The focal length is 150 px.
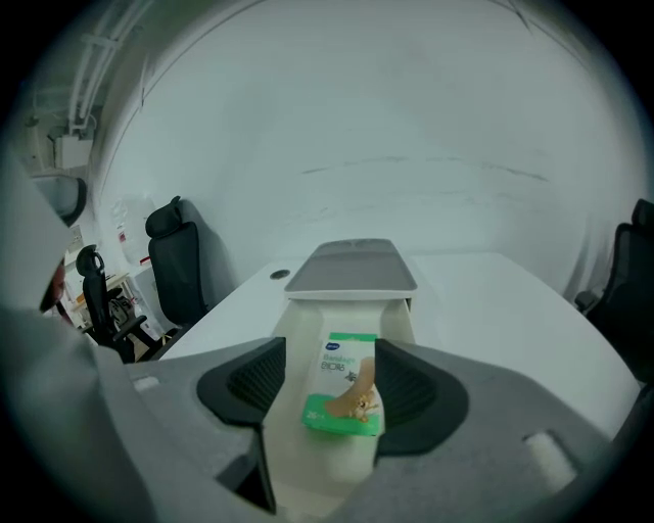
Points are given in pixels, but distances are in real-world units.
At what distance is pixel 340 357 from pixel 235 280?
2.384ft

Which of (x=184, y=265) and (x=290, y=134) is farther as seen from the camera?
(x=184, y=265)

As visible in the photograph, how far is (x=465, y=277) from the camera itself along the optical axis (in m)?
0.324

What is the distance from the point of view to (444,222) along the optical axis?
0.431 meters

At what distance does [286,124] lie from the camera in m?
0.406

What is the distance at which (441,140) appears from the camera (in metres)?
0.335

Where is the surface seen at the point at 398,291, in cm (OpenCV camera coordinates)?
(9.5, 4.1, 19.7)

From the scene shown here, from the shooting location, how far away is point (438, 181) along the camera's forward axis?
38.8cm

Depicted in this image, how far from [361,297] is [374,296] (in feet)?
0.061

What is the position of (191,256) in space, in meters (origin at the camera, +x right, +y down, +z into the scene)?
(-0.639, -0.023, 0.584)

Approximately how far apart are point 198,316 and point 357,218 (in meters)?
0.868

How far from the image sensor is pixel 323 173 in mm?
455

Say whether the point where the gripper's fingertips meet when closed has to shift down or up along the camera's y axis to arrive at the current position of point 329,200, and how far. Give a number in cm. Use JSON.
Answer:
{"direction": "up", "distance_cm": 25.4}

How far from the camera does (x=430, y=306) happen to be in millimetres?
269

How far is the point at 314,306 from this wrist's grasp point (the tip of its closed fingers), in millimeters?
158

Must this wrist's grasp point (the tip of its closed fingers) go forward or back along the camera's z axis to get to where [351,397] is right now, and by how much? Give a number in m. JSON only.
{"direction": "forward", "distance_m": 0.031}

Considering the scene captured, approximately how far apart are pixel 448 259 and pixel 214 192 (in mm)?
935

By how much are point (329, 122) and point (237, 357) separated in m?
0.583

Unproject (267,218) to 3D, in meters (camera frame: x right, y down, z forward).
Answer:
(-0.233, -0.167, 0.556)

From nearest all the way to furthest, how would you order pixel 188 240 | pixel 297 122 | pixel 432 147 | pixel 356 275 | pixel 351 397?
pixel 351 397 → pixel 356 275 → pixel 432 147 → pixel 297 122 → pixel 188 240

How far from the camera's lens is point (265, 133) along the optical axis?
428 mm

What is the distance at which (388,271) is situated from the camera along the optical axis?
0.828 feet

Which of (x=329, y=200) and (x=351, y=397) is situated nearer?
(x=351, y=397)

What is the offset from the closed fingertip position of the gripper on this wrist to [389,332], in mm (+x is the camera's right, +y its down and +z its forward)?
(100, 54, 105)

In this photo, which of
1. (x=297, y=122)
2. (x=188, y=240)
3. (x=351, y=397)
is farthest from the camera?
(x=188, y=240)

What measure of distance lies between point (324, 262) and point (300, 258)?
285 millimetres

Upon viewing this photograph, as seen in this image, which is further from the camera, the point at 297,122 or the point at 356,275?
the point at 297,122
